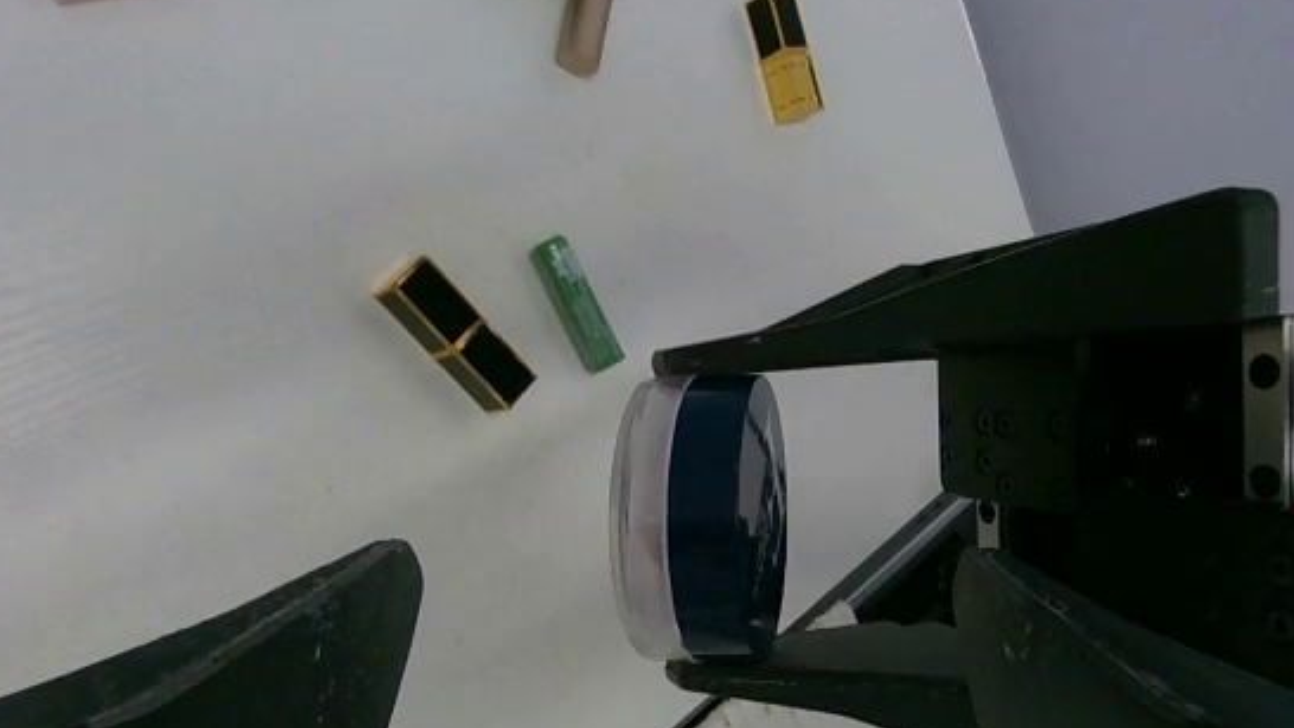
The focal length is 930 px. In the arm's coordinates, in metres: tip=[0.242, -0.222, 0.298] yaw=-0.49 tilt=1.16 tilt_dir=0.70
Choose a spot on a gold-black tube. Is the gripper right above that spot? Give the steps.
Gold-black tube: pixel (456, 335)
Spot straight below the gripper: (234, 567)
Offset right in the picture: about 0.075 m
Offset up in the picture: about 0.101 m
Picture right, in the arm's axes = (cos(yaw), sin(yaw)) = (cos(-0.49), sin(-0.49)) = (0.882, -0.471)
Picture up, in the arm's axes = (-sin(yaw), cos(yaw)) = (0.471, 0.882)
Move = offset right * picture right + offset up * picture up = 0.075 * (0.882, -0.471) + 0.101 * (0.471, 0.882) = (0.114, 0.054) m
New position = tip + move = (0.242, -0.222) + (0.114, 0.054) = (0.356, -0.168) m
Distance to move = sqrt(0.114^2 + 0.054^2) = 0.126 m
Lined up (within 0.02 m)? 0.126 >= 0.02, so no
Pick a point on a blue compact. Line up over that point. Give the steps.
Blue compact: pixel (702, 515)
Spot straight below the gripper: (234, 567)
Offset right in the picture: about 0.024 m
Offset up in the picture: about 0.010 m
Picture right, in the arm's axes = (cos(yaw), sin(yaw)) = (cos(-0.49), sin(-0.49)) = (0.882, -0.471)
Picture up, in the arm's axes = (-sin(yaw), cos(yaw)) = (0.471, 0.882)
Move = offset right * picture right + offset up * picture up = 0.024 * (0.882, -0.471) + 0.010 * (0.471, 0.882) = (0.026, -0.002) m
New position = tip + move = (0.242, -0.222) + (0.026, -0.002) = (0.268, -0.224) m
Distance to move = sqrt(0.026^2 + (-0.002)^2) = 0.026 m
Lined up before the move (within 0.02 m)? 0.026 >= 0.02, so no
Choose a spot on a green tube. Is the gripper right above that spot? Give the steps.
Green tube: pixel (577, 302)
Spot straight below the gripper: (234, 567)
Offset right in the picture: about 0.138 m
Offset up in the picture: about 0.129 m
Picture right, in the arm's axes = (cos(yaw), sin(yaw)) = (cos(-0.49), sin(-0.49)) = (0.882, -0.471)
Picture up, in the arm's axes = (-sin(yaw), cos(yaw)) = (0.471, 0.882)
Move = offset right * picture right + offset up * picture up = 0.138 * (0.882, -0.471) + 0.129 * (0.471, 0.882) = (0.182, 0.049) m
New position = tip + move = (0.242, -0.222) + (0.182, 0.049) = (0.424, -0.173) m
Distance to move = sqrt(0.182^2 + 0.049^2) = 0.188 m
Lined up (within 0.02 m)? 0.188 >= 0.02, so no
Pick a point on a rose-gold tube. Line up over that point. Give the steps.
Rose-gold tube: pixel (591, 1)
Spot straight below the gripper: (234, 567)
Offset right in the picture: about 0.135 m
Offset up in the picture: about 0.284 m
Picture right, in the arm's axes = (cos(yaw), sin(yaw)) = (cos(-0.49), sin(-0.49)) = (0.882, -0.471)
Picture up, in the arm's axes = (-sin(yaw), cos(yaw)) = (0.471, 0.882)
Move = offset right * picture right + offset up * picture up = 0.135 * (0.882, -0.471) + 0.284 * (0.471, 0.882) = (0.253, 0.187) m
New position = tip + move = (0.242, -0.222) + (0.253, 0.187) = (0.495, -0.035) m
Distance to move = sqrt(0.253^2 + 0.187^2) = 0.315 m
Lined up before the move (within 0.02 m)? 0.315 >= 0.02, so no
